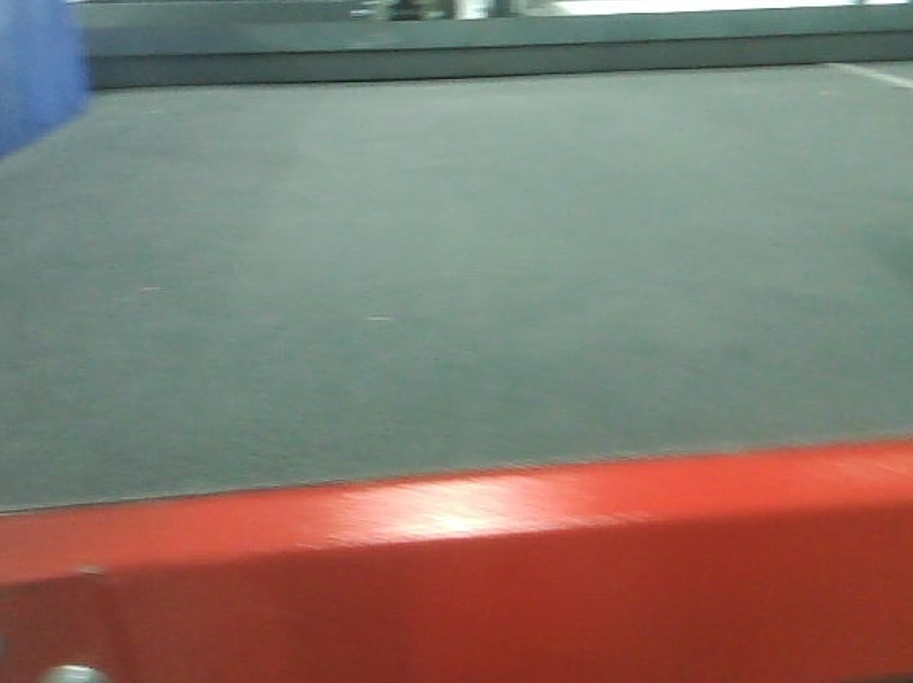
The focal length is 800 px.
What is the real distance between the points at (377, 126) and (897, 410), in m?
0.675
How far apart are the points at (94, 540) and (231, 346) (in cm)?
14.6
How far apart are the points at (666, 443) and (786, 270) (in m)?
0.213
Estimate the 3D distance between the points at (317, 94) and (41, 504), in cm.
88.7
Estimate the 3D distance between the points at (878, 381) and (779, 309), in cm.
8.4
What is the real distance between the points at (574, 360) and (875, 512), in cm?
15.1
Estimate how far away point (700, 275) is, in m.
0.485
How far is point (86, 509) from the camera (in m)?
0.291
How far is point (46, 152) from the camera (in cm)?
80.7
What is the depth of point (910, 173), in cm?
68.2
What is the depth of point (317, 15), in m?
1.876
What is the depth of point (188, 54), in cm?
108.4
